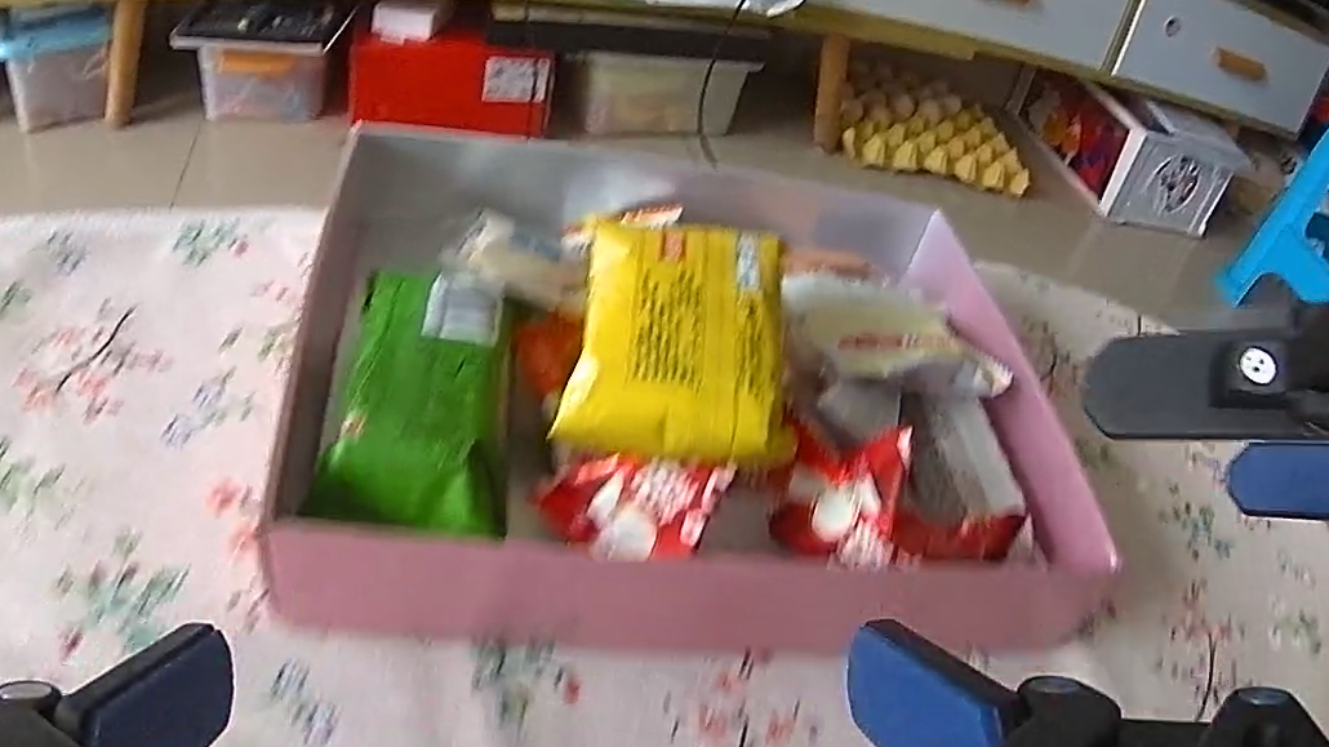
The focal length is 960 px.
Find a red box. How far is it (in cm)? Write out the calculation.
Position in the image: (449, 80)
Opposite edges: (348, 72), (554, 90)
Size in pixels = √((554 − 348)² + (90 − 72)²) = 207 px
Real size ≈ 23.2 cm
Distance from the camera = focal length × real size / size in pixels = 960 × 23.2 / 207 = 107.6 cm
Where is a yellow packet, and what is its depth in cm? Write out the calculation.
Position in the image: (676, 342)
Opposite edges: (584, 323), (783, 353)
Size in pixels = √((783 − 584)² + (353 − 323)²) = 201 px
Real size ≈ 5.4 cm
Distance from the camera = focal length × real size / size in pixels = 960 × 5.4 / 201 = 25.8 cm
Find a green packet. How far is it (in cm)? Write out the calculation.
Position in the image: (410, 409)
Opposite edges: (337, 384), (505, 414)
Size in pixels = √((505 − 337)² + (414 − 384)²) = 171 px
Real size ≈ 4.7 cm
Distance from the camera = focal length × real size / size in pixels = 960 × 4.7 / 171 = 26.4 cm
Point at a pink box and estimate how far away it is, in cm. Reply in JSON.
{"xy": [676, 594], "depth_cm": 24.3}
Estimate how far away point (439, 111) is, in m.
1.049
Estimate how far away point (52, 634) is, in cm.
23.7
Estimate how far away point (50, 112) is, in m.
1.008
